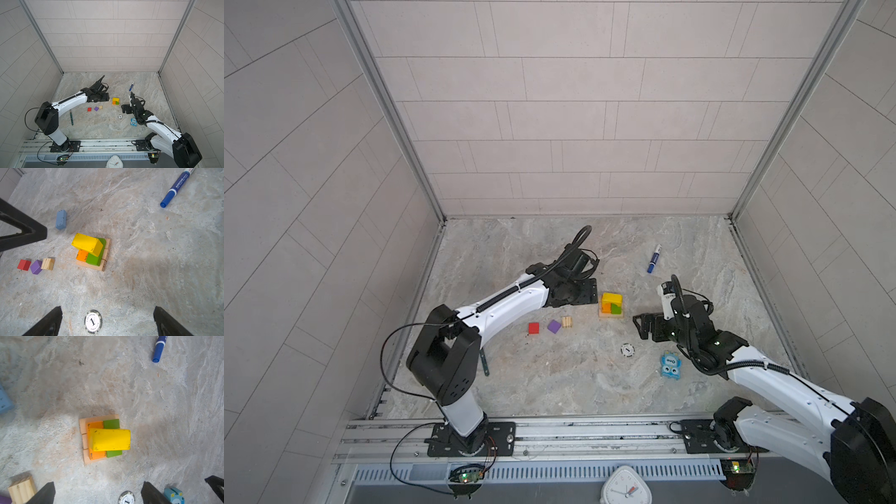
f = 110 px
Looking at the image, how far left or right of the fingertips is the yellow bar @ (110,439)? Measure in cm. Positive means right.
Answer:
1.9
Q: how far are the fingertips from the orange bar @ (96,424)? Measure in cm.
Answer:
10.4
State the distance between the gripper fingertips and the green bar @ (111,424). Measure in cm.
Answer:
11.3
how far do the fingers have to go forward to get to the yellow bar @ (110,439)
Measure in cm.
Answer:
7.3
